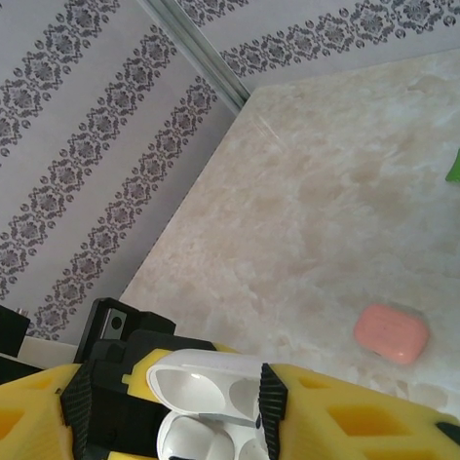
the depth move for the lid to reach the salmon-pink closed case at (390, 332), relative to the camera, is farther
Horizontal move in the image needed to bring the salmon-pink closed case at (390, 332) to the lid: left.
